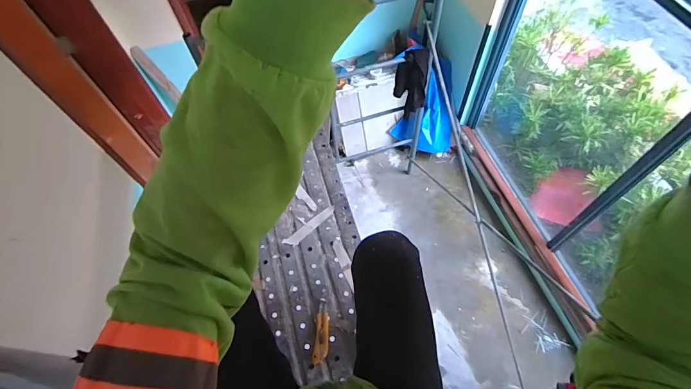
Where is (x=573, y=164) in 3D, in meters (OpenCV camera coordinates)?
(1.536, -0.201, 2.496)

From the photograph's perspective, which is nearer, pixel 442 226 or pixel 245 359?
pixel 245 359

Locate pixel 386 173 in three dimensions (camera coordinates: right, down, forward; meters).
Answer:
(0.321, -0.164, 2.923)

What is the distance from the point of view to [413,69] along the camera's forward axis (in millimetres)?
2037

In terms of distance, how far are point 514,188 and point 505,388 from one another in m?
1.315

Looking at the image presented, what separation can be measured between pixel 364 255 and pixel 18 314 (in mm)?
1699

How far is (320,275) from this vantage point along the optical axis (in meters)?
1.050

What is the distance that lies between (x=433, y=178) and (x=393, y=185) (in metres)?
0.307

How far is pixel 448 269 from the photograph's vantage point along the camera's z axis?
2.621 metres

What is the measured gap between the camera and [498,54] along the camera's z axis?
2341 mm

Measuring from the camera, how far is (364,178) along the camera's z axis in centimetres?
291.7

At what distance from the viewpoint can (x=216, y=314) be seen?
28.5 centimetres

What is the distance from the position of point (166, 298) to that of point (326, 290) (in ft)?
2.642

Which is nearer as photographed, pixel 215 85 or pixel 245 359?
pixel 215 85

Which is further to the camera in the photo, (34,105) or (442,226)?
(442,226)

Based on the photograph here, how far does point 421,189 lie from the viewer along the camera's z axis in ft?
9.324

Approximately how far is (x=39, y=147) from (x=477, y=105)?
251.4cm

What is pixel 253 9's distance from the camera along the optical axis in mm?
181

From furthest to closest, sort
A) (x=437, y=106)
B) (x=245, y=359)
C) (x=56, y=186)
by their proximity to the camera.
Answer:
(x=437, y=106) > (x=56, y=186) > (x=245, y=359)

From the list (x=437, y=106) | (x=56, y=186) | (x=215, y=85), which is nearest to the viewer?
(x=215, y=85)

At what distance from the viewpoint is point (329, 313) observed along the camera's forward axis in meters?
1.004

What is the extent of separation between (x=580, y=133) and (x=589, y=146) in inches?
3.91

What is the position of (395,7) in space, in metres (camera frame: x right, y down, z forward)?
(0.343, -1.289, 2.555)
